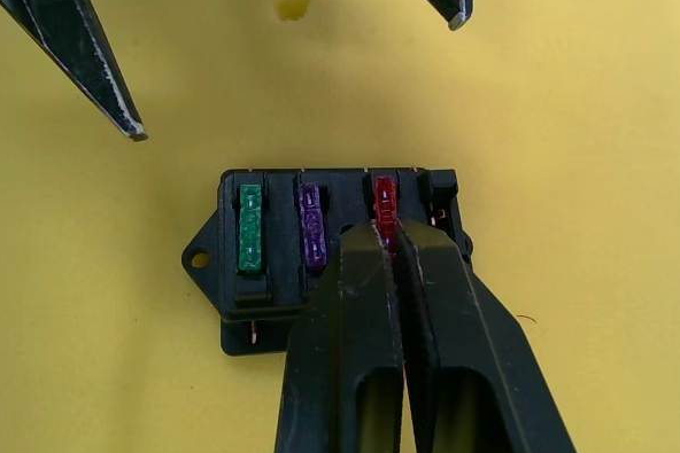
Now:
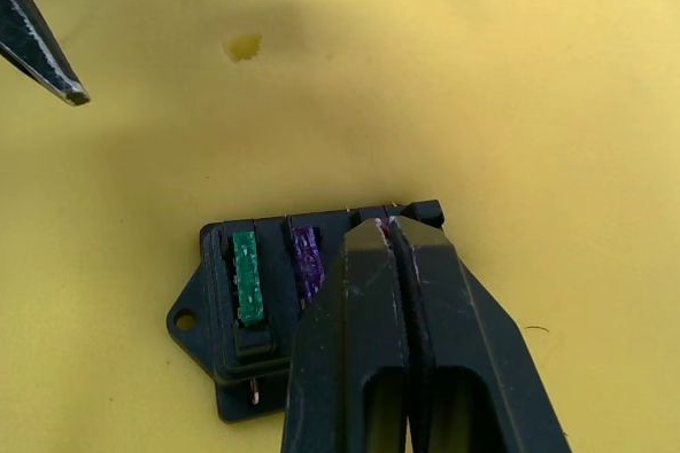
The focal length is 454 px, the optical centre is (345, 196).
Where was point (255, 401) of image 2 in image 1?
[253, 341]
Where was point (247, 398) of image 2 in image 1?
[247, 337]
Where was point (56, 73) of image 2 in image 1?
moved
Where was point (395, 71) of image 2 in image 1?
[423, 69]
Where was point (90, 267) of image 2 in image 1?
[126, 201]
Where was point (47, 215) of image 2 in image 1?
[92, 146]
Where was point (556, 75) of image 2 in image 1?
[566, 99]
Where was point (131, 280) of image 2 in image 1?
[162, 218]
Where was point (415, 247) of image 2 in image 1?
on the gripper
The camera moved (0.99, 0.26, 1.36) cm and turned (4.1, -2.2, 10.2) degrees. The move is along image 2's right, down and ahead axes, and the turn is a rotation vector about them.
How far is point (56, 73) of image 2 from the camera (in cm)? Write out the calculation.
In image 1: it moved, so can't triangulate
Estimated depth ≈ 8.3 cm
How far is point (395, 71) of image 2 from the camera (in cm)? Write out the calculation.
In image 1: (423, 69)
Lens distortion: small
With the camera's turn undone = (423, 69) rotated by (-4.1, 2.2, -10.2) degrees = (419, 89)
Disparity in x = 419 - 395 = 24 px
Pixels from centre = 419 - 345 = 74 px
Depth = (focal length × move right - pixels from centre × move ahead) / disparity = (454 × 0.99 - 74 × 1.36) / 24 = (449.46 - 100.64) / 24 = 348.82 / 24 = 14.5 cm
